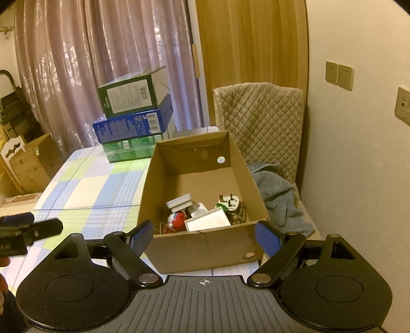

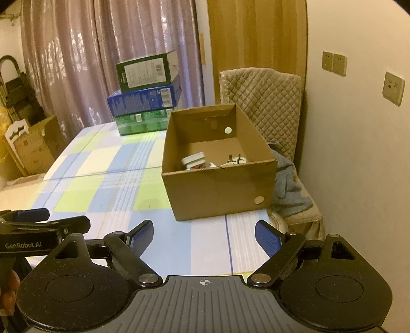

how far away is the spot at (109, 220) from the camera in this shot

426 mm

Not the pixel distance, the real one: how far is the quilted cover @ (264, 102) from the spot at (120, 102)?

653 mm

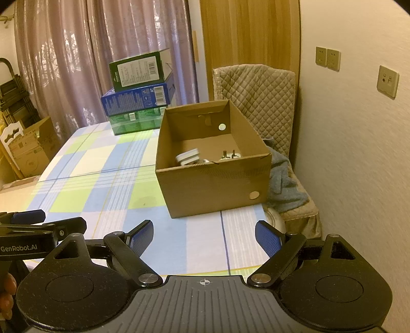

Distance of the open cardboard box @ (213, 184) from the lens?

357 mm

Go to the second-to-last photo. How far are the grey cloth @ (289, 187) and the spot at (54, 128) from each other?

1681 mm

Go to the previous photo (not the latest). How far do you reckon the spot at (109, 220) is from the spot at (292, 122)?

928 mm

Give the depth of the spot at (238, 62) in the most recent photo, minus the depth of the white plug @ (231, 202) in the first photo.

331 mm

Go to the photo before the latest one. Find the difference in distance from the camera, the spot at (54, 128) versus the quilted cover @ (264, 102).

294 mm

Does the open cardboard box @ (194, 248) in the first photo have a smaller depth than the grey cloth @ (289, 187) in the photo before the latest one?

yep

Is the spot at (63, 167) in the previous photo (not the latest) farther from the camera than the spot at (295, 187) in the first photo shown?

nope

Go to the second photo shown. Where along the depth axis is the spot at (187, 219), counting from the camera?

408 mm

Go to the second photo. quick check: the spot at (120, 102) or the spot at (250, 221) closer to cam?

the spot at (250, 221)

